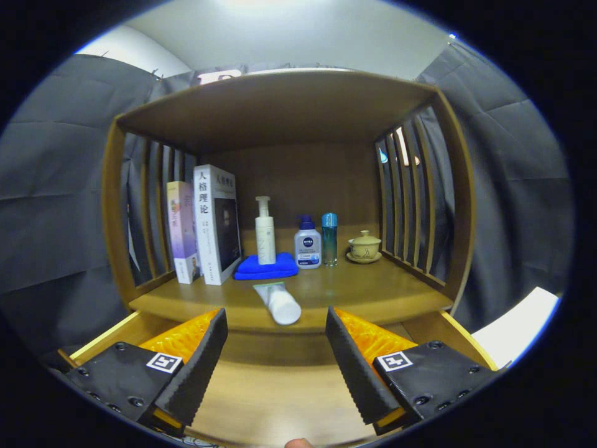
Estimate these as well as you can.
Q: How far is the white tube @ x=279, y=302 located from the white pump bottle @ x=265, y=233?
A: The Euclidean distance from the white tube @ x=279, y=302 to the white pump bottle @ x=265, y=233 measures 250 mm.
Q: The folded blue cloth @ x=267, y=270 from the wooden countertop @ x=362, y=292, distance?
A: Straight-line distance, the folded blue cloth @ x=267, y=270 to the wooden countertop @ x=362, y=292: 194 mm.
Q: Given the spot at x=225, y=280 and the white pump bottle @ x=265, y=233, return the one closer to the camera.
A: Between the white pump bottle @ x=265, y=233 and the spot at x=225, y=280, the nearer to the camera turns out to be the spot at x=225, y=280.
Q: Tell me how far into the scene the saucer @ x=364, y=261 sits, measured from the camera.
A: The saucer @ x=364, y=261 appears at a camera distance of 462 mm.
Q: Between the wooden countertop @ x=362, y=292 and the small white-and-blue bottle @ x=307, y=246, which is nearer the lens?
A: Comparing how far the small white-and-blue bottle @ x=307, y=246 and the wooden countertop @ x=362, y=292 are from the camera, the nearer is the wooden countertop.
Q: What depth does the camera see the folded blue cloth @ x=267, y=270 at?
A: The scene depth at the folded blue cloth @ x=267, y=270 is 401 mm.
Q: Between the spot at x=388, y=224 and the spot at x=416, y=252, how far is it?
A: Straight-line distance, the spot at x=416, y=252 to the spot at x=388, y=224: 170 mm.
